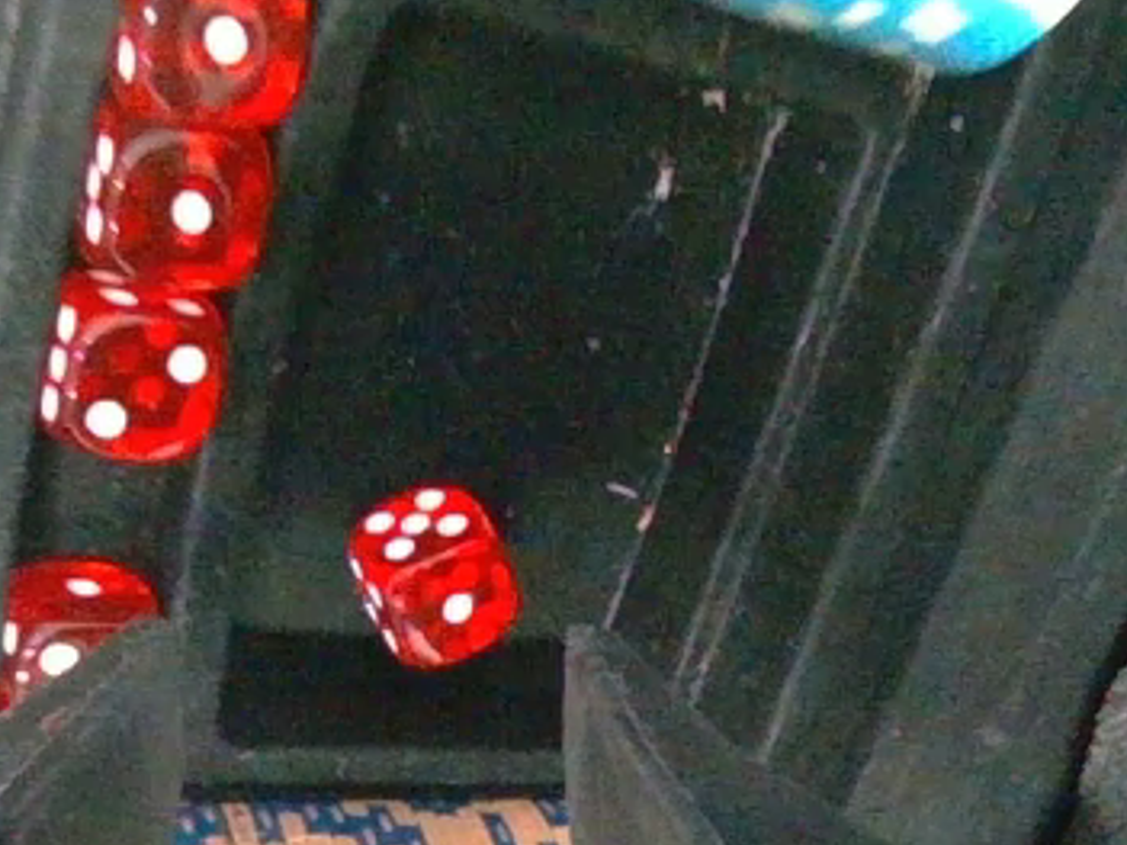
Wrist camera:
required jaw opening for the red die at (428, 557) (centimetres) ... 2.0
